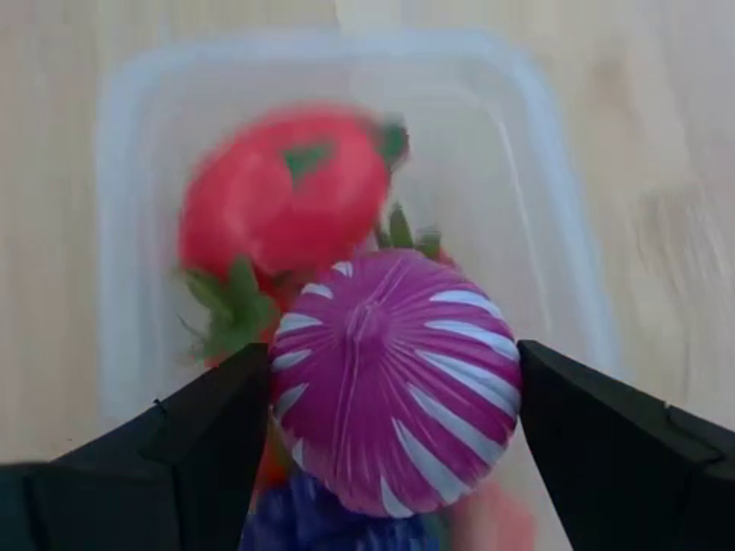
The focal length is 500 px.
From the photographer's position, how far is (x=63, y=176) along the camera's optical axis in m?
0.16

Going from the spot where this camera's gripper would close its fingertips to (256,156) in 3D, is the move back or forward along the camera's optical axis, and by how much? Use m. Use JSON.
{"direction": "forward", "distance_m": 0.021}

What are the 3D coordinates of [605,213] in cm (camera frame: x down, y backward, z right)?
(-2.4, -19.9, 9.3)

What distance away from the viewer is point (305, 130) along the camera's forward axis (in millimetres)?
135

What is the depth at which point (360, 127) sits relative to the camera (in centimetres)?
13.9

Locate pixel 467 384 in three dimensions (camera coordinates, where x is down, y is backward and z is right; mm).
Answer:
(20, -89, 18)

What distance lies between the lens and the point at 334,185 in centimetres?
13.2

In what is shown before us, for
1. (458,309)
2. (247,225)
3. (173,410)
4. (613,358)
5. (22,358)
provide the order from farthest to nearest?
(613,358) → (22,358) → (247,225) → (458,309) → (173,410)

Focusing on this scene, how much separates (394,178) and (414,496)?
0.396 ft

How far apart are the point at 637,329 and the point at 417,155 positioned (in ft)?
0.35

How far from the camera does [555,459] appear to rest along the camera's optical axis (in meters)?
0.09

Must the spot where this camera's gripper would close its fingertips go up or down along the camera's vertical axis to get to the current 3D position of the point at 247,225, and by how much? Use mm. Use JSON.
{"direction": "up", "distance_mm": 32}

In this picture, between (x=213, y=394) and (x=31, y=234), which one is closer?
(x=213, y=394)

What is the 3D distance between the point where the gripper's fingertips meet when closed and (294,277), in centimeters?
3.9

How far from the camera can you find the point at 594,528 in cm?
7.8

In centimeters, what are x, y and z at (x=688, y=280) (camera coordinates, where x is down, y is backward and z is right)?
(0.2, -19.8, 12.5)

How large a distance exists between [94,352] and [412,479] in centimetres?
11.6

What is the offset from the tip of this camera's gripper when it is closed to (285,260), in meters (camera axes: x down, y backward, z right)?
(-0.023, -0.021, -0.027)

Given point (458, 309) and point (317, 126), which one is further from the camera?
point (317, 126)

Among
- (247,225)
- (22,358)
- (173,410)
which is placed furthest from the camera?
(22,358)

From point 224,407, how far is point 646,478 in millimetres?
59

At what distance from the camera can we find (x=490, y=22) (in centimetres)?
21.1

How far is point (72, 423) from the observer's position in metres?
0.15

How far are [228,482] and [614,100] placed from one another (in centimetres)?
21.4

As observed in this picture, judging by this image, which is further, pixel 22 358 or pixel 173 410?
pixel 22 358

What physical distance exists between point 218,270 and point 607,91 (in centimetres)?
18.0

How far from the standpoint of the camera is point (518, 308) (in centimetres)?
18.3
